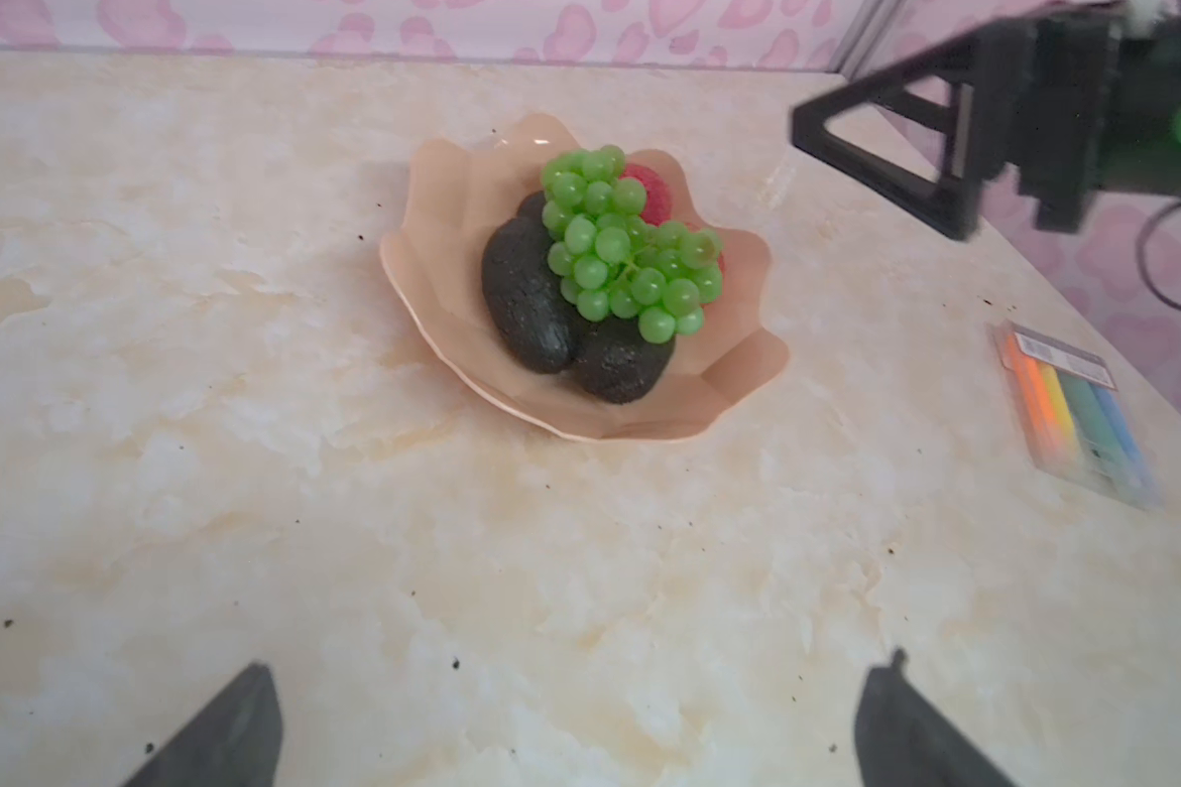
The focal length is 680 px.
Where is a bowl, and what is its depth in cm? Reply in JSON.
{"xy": [469, 186], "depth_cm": 44.8}
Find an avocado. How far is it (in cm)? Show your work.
Location: (543, 330)
Endpoints: (500, 226), (559, 370)
Apparent size = √((559 − 500)² + (370 − 226)²) = 156 px
Physical size ≈ 8.7 cm
Depth = focal length × physical size / apparent size = 680 × 8.7 / 156 = 37.9 cm
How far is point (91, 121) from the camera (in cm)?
44.7
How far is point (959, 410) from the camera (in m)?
0.513
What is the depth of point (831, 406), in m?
0.476
